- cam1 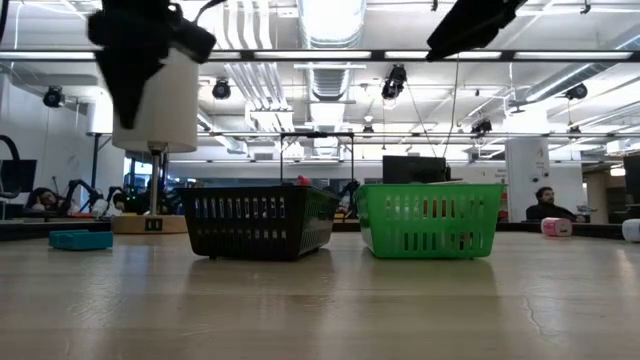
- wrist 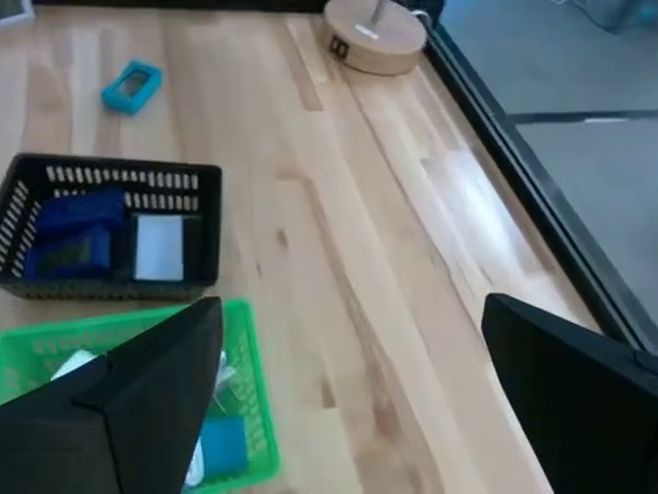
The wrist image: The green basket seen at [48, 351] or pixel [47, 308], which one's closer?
the green basket seen at [48, 351]
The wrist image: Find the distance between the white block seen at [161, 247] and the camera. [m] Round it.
0.36 meters
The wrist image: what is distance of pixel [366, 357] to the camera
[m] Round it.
0.36 meters
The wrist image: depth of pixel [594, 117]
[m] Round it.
2.29 meters
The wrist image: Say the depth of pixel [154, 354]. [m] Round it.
0.07 meters
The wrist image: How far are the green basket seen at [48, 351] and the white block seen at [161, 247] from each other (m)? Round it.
0.11 meters
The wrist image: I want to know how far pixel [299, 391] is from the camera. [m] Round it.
0.33 meters
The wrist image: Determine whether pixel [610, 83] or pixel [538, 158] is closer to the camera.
pixel [538, 158]
